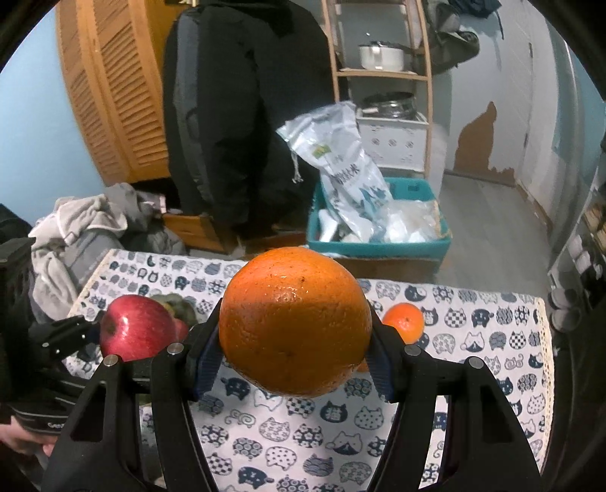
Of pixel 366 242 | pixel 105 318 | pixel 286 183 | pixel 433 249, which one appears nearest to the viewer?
pixel 105 318

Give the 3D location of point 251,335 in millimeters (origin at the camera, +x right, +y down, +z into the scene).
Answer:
(-15, 32, 77)

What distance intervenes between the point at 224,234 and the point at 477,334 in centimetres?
95.6

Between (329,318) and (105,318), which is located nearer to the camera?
(329,318)

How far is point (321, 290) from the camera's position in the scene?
7.5 centimetres

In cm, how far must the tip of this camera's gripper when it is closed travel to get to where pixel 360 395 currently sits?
25.5

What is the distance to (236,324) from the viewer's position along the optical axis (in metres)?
0.08

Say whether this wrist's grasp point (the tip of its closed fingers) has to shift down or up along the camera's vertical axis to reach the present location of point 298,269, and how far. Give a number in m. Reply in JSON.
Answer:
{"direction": "up", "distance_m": 0.028}

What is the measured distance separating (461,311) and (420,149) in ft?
1.64

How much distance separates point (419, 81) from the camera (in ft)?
2.12

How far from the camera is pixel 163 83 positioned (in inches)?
20.26

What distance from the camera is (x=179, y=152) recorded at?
0.61m

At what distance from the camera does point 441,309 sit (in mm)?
326

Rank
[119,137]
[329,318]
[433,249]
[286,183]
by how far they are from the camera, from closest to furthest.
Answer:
[329,318], [433,249], [286,183], [119,137]

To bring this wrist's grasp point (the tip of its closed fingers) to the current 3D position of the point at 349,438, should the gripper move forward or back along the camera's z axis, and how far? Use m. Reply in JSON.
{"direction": "forward", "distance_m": 0.102}

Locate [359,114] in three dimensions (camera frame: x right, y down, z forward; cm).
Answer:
(20.2, -39.7, 61.5)

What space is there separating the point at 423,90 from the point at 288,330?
99.9cm

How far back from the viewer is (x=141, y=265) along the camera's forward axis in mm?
542

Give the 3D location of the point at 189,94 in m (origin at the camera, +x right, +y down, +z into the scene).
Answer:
(-0.272, -0.394, 0.477)

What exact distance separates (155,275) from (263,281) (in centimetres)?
55.1

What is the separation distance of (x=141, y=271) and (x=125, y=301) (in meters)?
0.49

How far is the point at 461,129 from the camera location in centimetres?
107.0

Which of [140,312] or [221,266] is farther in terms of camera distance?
[221,266]

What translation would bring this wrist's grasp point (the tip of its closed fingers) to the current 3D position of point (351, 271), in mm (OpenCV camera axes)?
(143, 30, 436)

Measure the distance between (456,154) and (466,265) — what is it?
872 mm

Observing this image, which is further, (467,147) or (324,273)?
(467,147)

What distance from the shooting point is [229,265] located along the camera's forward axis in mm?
480
